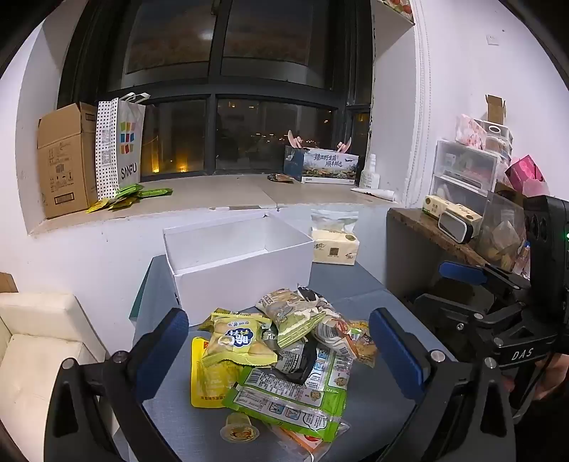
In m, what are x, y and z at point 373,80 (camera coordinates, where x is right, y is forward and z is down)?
(0.455, 0.767, -0.810)

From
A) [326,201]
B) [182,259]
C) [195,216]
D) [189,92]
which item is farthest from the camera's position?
[189,92]

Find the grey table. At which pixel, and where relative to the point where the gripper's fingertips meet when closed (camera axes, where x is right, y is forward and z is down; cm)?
[373, 402], offset (14.1, 11.5, 20.0)

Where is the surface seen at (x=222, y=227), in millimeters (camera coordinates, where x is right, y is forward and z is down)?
(-146, 534, -48)

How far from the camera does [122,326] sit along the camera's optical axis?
632 millimetres

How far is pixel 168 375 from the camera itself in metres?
0.262

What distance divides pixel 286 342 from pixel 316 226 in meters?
0.391

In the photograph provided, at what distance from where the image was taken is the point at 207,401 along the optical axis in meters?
0.235

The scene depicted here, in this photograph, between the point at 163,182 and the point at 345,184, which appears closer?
the point at 163,182

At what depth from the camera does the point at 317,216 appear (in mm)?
568

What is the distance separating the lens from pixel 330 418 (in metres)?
0.209

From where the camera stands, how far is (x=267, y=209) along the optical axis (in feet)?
2.063

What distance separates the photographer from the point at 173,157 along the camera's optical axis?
93.8 cm

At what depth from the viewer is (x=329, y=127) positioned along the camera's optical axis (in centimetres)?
111.5

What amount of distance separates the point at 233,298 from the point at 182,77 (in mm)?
1064

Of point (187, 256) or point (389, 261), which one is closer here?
point (187, 256)

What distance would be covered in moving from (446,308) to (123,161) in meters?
1.010

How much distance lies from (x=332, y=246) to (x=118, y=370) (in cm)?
55.0
